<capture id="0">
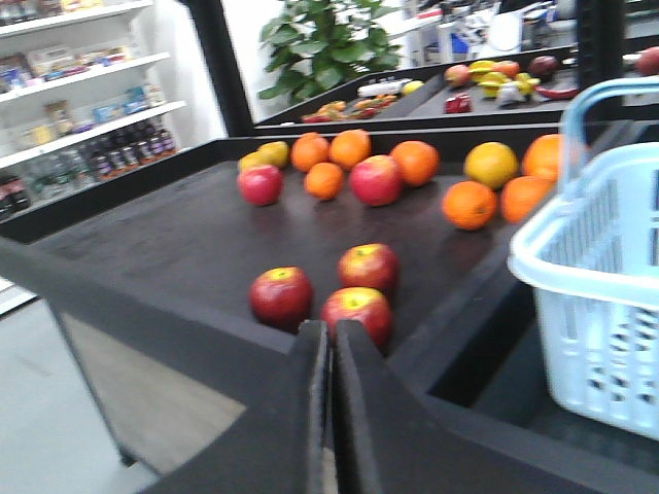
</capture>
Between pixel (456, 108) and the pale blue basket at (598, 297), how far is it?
around 1.089 m
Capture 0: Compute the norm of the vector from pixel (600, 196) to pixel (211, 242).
around 0.696 m
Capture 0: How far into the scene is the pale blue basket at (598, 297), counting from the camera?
around 0.321 m
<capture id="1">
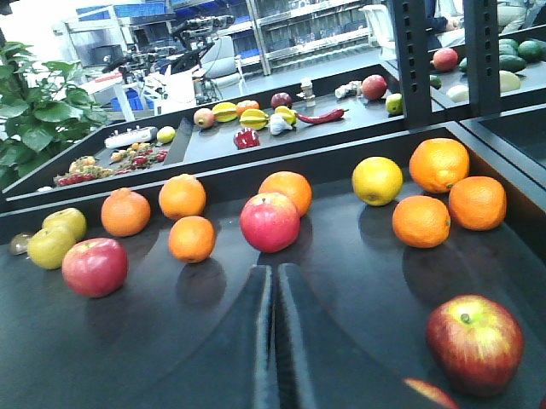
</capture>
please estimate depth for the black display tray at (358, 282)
around 0.560 m
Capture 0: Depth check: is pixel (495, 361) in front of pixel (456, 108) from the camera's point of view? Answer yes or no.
yes
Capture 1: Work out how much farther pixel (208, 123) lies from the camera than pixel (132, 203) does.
around 0.717 m
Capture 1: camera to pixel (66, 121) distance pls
around 2.421 m
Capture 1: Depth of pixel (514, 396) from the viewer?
around 0.364 m
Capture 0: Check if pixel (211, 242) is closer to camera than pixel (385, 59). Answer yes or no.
yes
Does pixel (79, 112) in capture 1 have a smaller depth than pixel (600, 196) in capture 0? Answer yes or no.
no
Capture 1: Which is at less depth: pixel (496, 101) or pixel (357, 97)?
pixel (496, 101)
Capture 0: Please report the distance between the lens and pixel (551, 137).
around 0.810 m
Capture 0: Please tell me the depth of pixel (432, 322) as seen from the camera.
around 0.462 m
